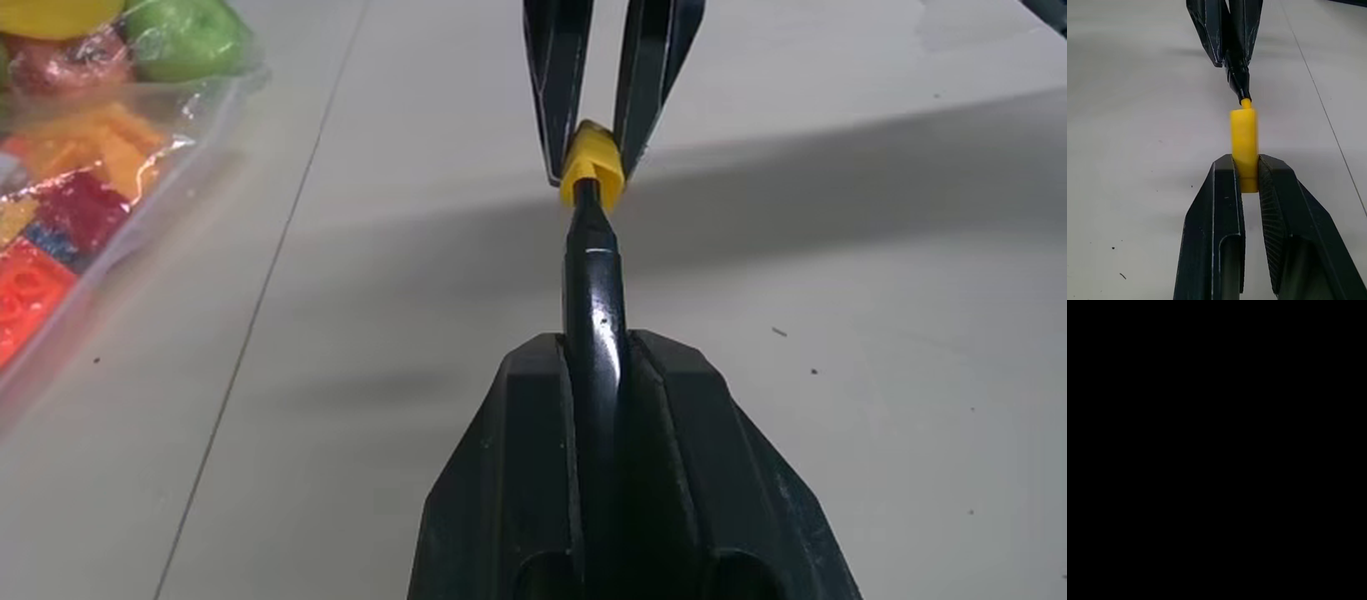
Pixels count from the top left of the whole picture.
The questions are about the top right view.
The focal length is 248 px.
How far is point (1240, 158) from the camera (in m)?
0.092
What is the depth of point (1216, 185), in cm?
7.2
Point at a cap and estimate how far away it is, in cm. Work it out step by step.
Position in the image: (1243, 139)
Edge pixels: (1243, 99), (1246, 192)
Size in pixels = √((1246 − 1243)² + (192 − 99)²) = 93 px
True size ≈ 3.7 cm
Distance from the camera = focal length × true size ÷ size in pixels = 248 × 3.7 ÷ 93 = 9.9 cm
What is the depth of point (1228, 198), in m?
0.068
